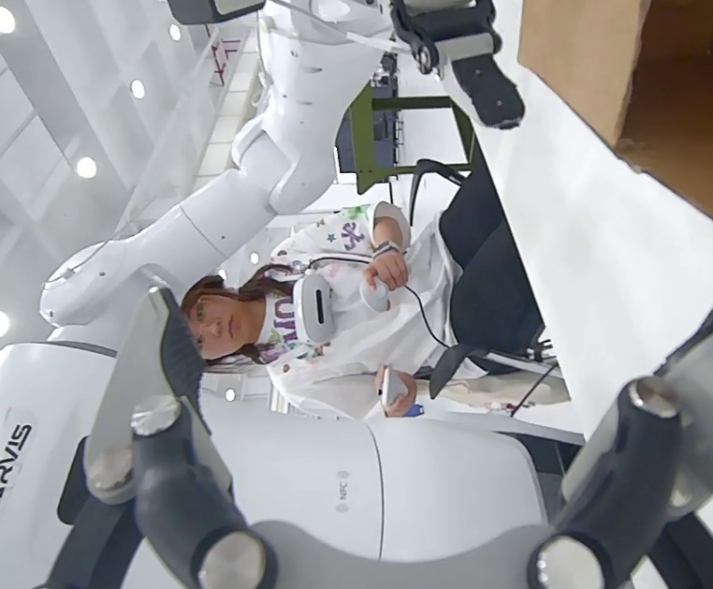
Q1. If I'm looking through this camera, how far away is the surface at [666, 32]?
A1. 0.15 m.

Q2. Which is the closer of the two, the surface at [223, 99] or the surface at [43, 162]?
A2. The surface at [43, 162].

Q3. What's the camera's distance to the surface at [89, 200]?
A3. 5.17 m.

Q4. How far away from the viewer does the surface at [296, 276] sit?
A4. 1.04 m.

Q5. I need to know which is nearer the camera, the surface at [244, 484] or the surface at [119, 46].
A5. The surface at [244, 484].

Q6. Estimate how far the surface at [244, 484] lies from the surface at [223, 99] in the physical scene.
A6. 7.01 m.

